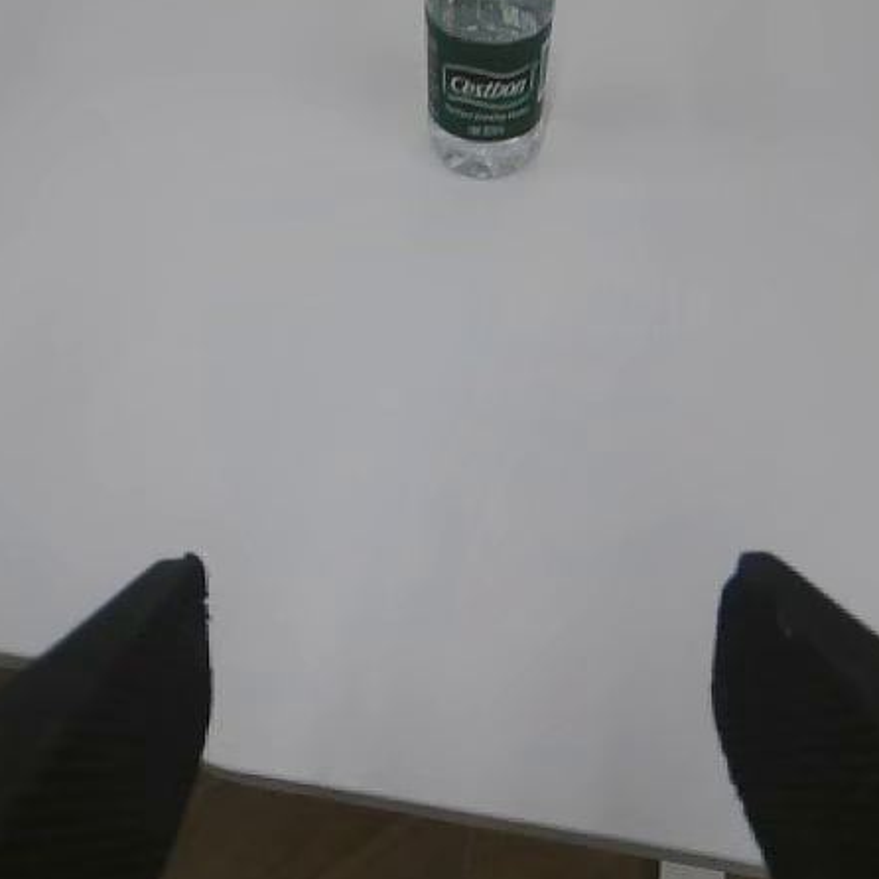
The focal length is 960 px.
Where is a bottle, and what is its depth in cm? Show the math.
Location: (491, 66)
Endpoints: (426, 63), (548, 63)
Size in the image = 548 - 426 = 122 px
Actual size ≈ 5.3 cm
Distance = focal length · actual size / size in the image = 960 · 5.3 / 122 = 41.7 cm
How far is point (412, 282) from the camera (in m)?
0.43
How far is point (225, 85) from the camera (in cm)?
51.2
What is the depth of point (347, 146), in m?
0.48
